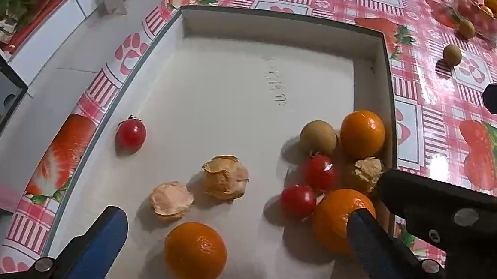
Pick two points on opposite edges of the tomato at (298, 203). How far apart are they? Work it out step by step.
True span ≈ 2.2 cm
Opposite edges: (298, 184), (298, 219)
Apparent span = 219 − 184 = 35 px
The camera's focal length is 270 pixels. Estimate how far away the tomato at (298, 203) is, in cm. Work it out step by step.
Distance = focal length × true span / apparent span = 270 × 2.2 / 35 = 17.0 cm
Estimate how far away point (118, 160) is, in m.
0.20
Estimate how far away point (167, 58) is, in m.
0.25
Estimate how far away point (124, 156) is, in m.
0.20
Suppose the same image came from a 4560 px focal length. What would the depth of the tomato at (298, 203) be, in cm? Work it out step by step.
Distance = focal length × true span / apparent span = 4560 × 2.2 / 35 = 286.6 cm
